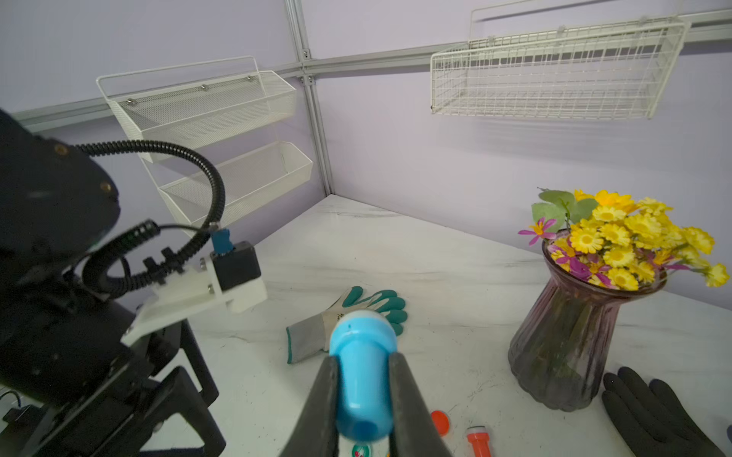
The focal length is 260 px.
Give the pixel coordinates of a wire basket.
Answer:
(554, 75)

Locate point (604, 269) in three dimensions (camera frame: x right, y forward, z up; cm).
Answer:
(23.6, 24.9, -4.3)

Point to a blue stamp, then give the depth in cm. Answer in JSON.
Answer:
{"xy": [361, 379], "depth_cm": 7.6}

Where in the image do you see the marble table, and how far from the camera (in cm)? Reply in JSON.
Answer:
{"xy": [396, 253], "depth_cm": 63.5}

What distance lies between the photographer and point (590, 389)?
0.31 m

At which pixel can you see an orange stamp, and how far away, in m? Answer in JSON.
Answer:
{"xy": [477, 437], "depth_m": 0.312}

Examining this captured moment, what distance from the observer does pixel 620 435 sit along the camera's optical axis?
313 millimetres

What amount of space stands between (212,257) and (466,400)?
0.38 metres

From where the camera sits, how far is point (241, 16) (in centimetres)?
61.8

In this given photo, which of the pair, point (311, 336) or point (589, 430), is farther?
point (311, 336)

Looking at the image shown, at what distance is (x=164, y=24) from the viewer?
1.692 feet

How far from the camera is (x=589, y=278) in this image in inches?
9.99

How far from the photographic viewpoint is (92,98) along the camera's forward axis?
1.515 ft

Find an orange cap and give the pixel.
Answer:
(440,423)

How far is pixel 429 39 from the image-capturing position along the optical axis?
52.9 cm

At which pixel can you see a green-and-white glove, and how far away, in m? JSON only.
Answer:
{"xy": [311, 337], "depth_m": 0.466}

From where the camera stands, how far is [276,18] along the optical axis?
26.82 inches

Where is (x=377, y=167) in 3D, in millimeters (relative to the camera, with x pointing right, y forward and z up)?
(49, 787, 159)

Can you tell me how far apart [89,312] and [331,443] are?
0.597 ft

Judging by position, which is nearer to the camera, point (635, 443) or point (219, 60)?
point (635, 443)

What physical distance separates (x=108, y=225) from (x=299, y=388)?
1.234ft

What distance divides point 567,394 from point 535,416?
5.2 centimetres
